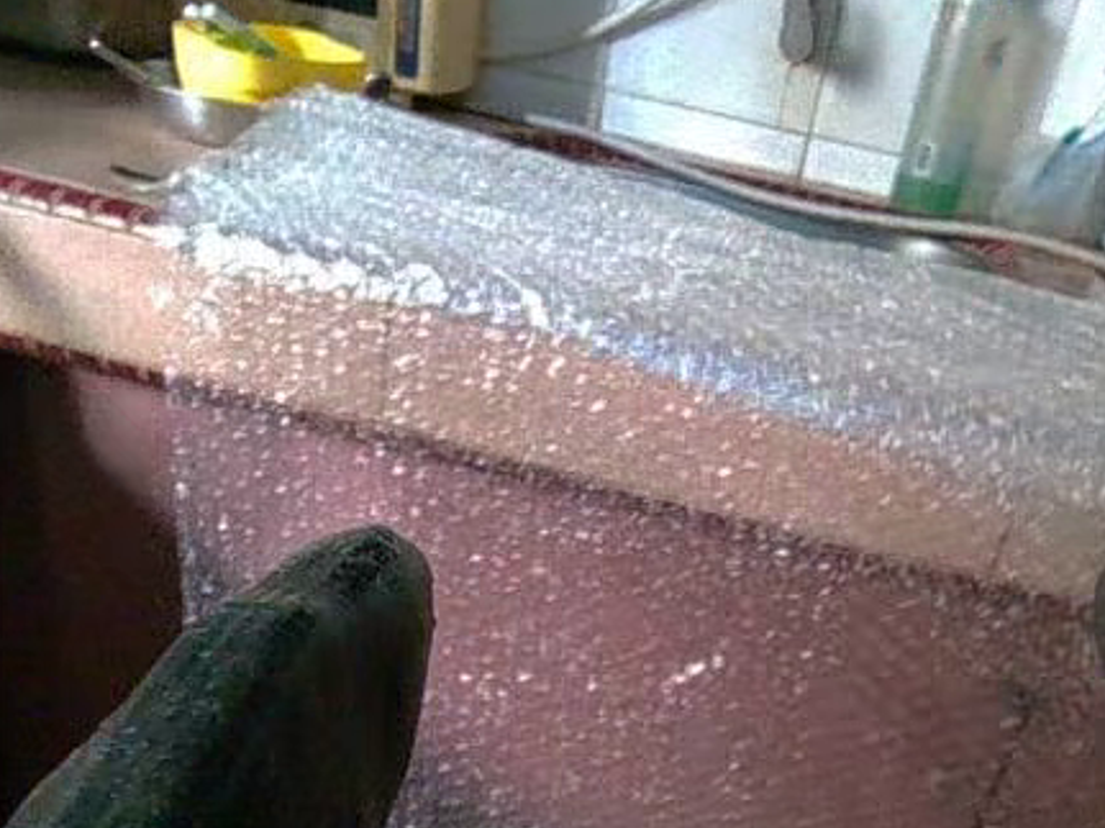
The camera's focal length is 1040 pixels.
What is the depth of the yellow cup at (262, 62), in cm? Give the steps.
Real size ≈ 10.5 cm
Edge pixels: (174, 60), (364, 65)
Size in pixels = √((364 − 174)² + (65 − 60)²) = 190 px
Depth = focal length × real size / size in pixels = 1040 × 10.5 / 190 = 57.5 cm
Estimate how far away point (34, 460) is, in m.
0.578
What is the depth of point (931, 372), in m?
0.427
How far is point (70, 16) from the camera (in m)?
0.711
